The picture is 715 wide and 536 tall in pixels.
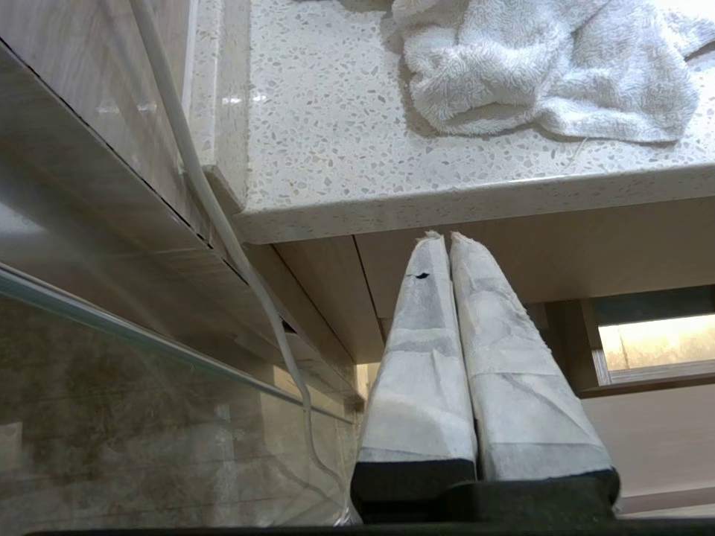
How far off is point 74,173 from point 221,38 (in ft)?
0.369

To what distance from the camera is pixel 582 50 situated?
0.243 metres

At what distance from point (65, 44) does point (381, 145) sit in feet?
0.474

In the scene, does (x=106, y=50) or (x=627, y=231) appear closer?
(x=106, y=50)

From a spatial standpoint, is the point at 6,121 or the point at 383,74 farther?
the point at 383,74

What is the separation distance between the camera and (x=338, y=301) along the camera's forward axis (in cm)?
49.1

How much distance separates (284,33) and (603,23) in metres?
0.177

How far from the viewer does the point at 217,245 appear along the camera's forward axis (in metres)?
0.240

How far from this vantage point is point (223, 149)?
0.223m

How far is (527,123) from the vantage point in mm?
248

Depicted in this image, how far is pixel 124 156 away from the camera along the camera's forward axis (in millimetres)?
163

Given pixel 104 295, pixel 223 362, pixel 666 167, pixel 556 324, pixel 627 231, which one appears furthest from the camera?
pixel 556 324

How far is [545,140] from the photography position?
24.4cm

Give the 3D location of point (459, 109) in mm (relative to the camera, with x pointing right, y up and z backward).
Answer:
(50, 79, -235)

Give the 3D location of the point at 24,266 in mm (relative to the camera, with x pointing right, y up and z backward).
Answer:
(-104, 0, -159)

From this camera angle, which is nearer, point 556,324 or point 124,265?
point 124,265

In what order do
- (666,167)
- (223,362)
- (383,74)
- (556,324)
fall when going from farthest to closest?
(556,324), (223,362), (383,74), (666,167)

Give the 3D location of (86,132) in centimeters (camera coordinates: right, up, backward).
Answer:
(-7.9, 4.0, -14.7)

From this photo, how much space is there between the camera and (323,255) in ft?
1.229

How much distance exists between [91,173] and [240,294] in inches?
5.45

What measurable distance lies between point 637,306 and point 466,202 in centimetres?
71.3

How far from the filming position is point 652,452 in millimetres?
694

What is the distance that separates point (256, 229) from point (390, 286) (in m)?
0.216
